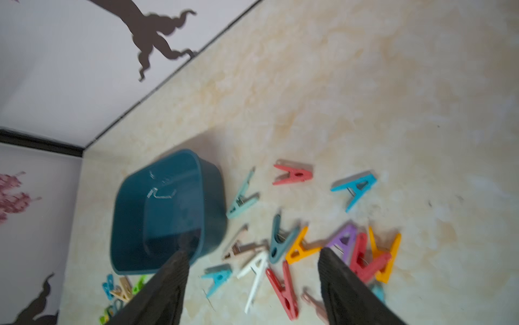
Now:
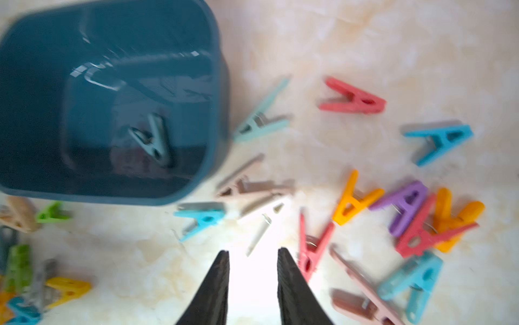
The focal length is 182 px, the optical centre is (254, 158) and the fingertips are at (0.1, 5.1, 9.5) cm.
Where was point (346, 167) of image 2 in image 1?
[299, 222]
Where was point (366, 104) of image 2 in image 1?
[297, 176]
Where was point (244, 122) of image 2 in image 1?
[232, 204]
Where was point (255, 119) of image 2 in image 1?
[237, 201]
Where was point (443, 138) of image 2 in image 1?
[354, 189]
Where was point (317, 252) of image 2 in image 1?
[287, 292]
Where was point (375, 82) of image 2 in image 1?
[305, 158]
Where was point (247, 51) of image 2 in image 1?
[230, 158]
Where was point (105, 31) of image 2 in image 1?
[160, 172]
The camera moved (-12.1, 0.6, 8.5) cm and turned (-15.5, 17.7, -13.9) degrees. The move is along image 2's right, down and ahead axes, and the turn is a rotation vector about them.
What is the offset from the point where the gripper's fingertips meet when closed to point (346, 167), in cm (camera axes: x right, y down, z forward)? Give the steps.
Match in image 1: (299, 222)
Lens distortion: small
With the camera's turn undone = (299, 222) rotated by (15.5, -17.7, 13.9) degrees = (232, 171)
Parallax in x = 232 - 346 = -114 px
Pixels from centre = 232 - 254 = -22 px
Depth = (focal length * move right - pixels from centre * move ahead) / parallax = (182 * (-12.1) - (-22) * 8.5) / (-114) = (-2202.2 - (-187)) / (-114) = -2015.2 / (-114) = 17.7 cm
Right of the camera = (x - centre x) * depth / focal length = (346 - 254) * 17.7 / 182 = 8.9 cm
Down from the camera = (y - centre y) * depth / focal length = (167 - 158) * 17.7 / 182 = 0.9 cm
Offset = (right, down, depth) - fingertips = (8.9, 0.9, 17.7) - (0.1, 5.1, 9.5) = (8.8, -4.2, 8.2) cm
Between the fingers? no
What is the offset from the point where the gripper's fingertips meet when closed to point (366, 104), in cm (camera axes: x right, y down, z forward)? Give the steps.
Match in image 1: (297, 176)
Lens distortion: small
With the camera's turn undone = (297, 176) rotated by (15.5, -17.7, 13.9) degrees = (241, 130)
Parallax in x = 241 - 366 = -125 px
Pixels from centre = 241 - 254 = -13 px
Depth = (focal length * move right - pixels from centre * move ahead) / parallax = (182 * (-12.1) - (-13) * 8.5) / (-125) = (-2202.2 - (-110.5)) / (-125) = -2091.7 / (-125) = 16.7 cm
Right of the camera: about 10.3 cm
Down from the camera: about -4.6 cm
Offset = (right, down, depth) - fingertips = (10.3, -4.6, 16.7) - (0.1, 5.1, 9.5) = (10.2, -9.7, 7.2) cm
Between the fingers? no
